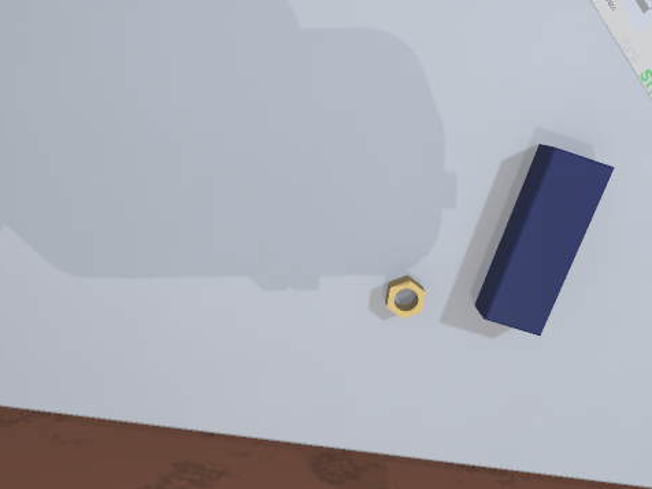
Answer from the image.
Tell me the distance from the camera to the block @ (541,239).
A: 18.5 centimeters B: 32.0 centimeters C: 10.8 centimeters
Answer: A
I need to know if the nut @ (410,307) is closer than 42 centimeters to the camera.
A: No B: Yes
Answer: B
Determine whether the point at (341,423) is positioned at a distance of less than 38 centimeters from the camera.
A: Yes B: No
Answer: A
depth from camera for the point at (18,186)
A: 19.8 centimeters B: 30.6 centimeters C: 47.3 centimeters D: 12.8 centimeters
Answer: A
